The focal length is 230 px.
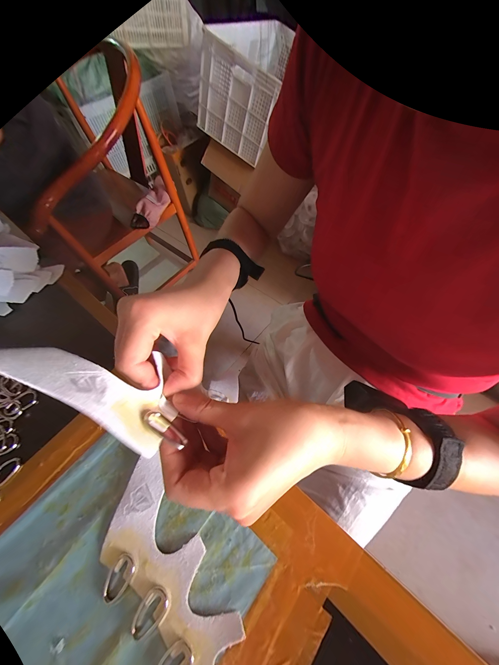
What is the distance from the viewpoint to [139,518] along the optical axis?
0.209m

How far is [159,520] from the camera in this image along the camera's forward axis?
21.2cm

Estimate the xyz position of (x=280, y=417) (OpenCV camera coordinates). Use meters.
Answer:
(0.021, 0.059, 0.159)

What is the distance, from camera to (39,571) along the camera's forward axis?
19.8 cm

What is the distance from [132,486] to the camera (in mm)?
219

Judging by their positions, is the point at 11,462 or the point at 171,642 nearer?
the point at 171,642

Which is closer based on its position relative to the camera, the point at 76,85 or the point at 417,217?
the point at 417,217

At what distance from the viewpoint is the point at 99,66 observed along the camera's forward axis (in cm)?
103.0

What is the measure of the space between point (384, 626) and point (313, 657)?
5.7cm

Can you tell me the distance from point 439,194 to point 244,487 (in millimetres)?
215

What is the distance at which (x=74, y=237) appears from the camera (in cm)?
69.2

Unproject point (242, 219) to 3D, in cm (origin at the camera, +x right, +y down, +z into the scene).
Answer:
(-1.0, -16.2, 33.2)

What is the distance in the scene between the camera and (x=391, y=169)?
15.7 centimetres

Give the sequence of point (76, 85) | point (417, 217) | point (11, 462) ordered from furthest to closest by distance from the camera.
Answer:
point (76, 85)
point (11, 462)
point (417, 217)

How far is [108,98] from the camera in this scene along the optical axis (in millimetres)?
1249

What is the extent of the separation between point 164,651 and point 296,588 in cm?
10.7

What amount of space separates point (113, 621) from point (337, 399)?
1.045 ft

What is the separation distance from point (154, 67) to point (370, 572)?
203.0cm

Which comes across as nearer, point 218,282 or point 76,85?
point 218,282

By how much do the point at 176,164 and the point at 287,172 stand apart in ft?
4.864

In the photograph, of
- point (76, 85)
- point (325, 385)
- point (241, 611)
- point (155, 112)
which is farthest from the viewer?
point (155, 112)

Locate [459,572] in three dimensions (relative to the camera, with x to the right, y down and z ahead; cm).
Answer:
(64.5, 73.6, 70.6)

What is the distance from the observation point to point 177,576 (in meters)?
0.190
